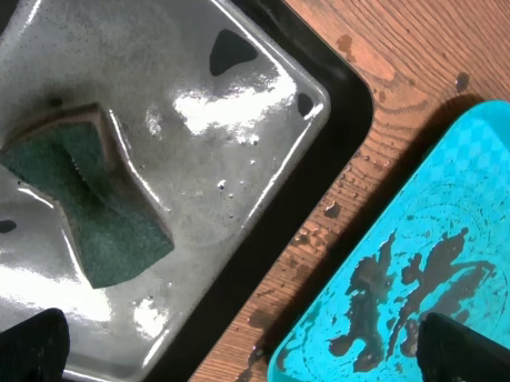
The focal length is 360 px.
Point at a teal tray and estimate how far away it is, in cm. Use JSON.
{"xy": [476, 250], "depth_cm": 34.0}
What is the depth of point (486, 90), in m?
0.281
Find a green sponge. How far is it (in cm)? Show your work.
Position in the image: (53, 157)
Edges: (39, 123), (146, 268)
Span in pixels = √((146 − 39)² + (268 − 123)²) = 180 px
True span ≈ 9.1 cm
Depth = focal length × true span ÷ span in pixels = 360 × 9.1 ÷ 180 = 18.2 cm
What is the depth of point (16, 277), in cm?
20.8
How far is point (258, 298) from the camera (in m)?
0.281
